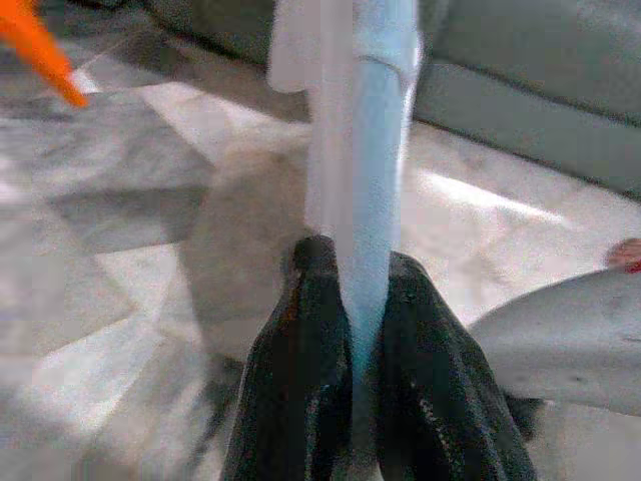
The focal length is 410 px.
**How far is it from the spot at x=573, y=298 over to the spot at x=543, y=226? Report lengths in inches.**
about 28.2 inches

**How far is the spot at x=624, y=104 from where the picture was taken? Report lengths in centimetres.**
about 79.5 centimetres

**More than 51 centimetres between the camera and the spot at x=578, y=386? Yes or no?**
no

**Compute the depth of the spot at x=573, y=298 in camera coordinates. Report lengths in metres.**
about 0.258 metres

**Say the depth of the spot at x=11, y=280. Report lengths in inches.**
about 27.3 inches

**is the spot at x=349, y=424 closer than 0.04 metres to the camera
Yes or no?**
no

